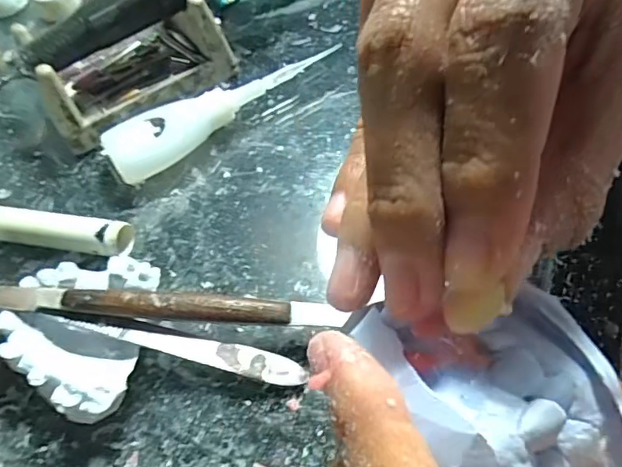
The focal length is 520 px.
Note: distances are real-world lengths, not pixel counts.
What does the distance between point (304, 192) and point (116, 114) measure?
0.109m

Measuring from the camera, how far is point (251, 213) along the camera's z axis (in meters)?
0.241

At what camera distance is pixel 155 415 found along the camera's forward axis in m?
0.191

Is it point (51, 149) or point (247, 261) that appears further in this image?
point (51, 149)

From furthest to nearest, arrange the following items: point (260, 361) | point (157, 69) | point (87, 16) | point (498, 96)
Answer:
1. point (157, 69)
2. point (87, 16)
3. point (260, 361)
4. point (498, 96)

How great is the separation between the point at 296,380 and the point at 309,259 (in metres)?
0.055

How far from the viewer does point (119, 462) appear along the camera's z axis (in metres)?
0.182

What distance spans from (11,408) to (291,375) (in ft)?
0.355

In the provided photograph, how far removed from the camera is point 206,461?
0.180m

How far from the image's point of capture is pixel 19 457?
18.7cm

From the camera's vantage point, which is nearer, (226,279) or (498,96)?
(498,96)

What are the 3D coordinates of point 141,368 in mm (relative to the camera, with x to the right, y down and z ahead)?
(-66, 53, 201)

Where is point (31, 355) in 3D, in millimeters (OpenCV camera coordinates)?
(-101, 44, 188)

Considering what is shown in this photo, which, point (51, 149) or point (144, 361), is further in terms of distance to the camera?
point (51, 149)

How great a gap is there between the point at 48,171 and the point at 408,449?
25.2cm

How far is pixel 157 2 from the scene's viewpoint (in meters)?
0.265

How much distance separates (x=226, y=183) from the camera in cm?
25.2

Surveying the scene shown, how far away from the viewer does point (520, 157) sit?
0.079m

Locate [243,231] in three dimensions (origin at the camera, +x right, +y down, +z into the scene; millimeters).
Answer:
(-30, 0, 235)

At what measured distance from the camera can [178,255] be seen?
0.232 metres

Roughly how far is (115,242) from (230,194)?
0.057m

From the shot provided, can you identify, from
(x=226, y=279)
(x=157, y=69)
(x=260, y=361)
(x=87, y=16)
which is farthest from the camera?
(x=157, y=69)
